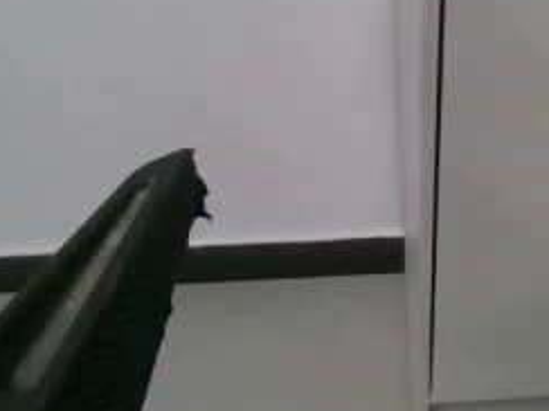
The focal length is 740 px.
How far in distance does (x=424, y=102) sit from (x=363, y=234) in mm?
439

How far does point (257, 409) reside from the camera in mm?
750

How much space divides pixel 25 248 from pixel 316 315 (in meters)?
0.308

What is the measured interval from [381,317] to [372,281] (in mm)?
47

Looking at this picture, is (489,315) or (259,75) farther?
(259,75)

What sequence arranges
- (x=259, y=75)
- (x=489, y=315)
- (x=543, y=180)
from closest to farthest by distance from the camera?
(x=543, y=180) < (x=489, y=315) < (x=259, y=75)

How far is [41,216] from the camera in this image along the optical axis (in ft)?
2.583

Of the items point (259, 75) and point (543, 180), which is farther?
point (259, 75)

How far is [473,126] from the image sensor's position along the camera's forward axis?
0.369 meters

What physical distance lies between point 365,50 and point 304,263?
28.0 centimetres

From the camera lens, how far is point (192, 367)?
789 mm

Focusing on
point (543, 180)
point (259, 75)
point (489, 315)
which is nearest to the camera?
point (543, 180)

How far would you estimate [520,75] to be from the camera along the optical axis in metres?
0.344

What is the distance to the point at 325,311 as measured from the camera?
2.650 ft

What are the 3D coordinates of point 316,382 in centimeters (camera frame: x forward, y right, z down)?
(75.9, 4.3, 18.3)

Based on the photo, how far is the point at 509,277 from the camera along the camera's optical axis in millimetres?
464

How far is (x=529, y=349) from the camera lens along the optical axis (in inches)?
20.91

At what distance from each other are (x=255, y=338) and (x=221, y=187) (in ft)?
0.559

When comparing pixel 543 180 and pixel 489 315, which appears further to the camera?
pixel 489 315

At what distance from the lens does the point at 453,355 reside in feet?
1.768

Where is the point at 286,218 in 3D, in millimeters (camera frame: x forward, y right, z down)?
(776, 14, 14)

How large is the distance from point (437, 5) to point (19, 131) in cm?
49.1

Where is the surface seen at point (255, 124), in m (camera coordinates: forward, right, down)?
(0.686, -0.016, -0.074)
